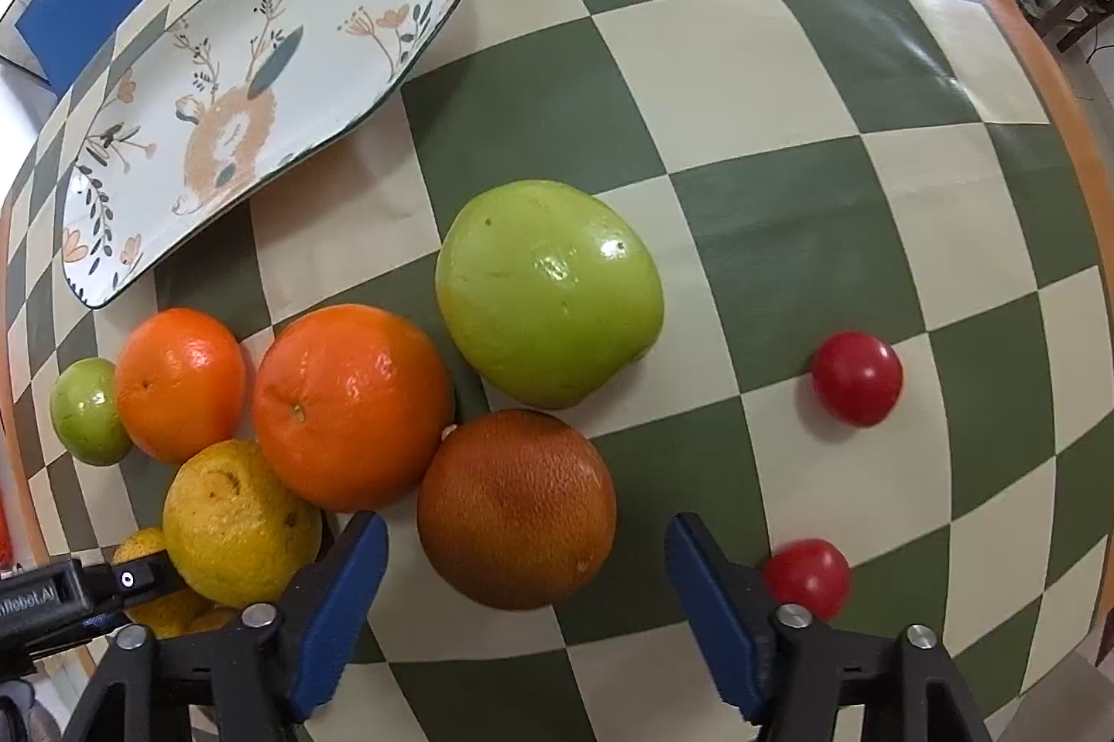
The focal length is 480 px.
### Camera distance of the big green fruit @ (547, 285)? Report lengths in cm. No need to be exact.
10 cm

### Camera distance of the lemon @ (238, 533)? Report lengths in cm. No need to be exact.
12 cm

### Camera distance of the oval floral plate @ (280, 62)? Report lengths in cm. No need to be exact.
16 cm

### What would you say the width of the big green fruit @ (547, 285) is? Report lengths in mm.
49 mm

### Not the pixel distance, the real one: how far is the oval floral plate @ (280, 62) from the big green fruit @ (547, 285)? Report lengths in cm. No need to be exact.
18 cm

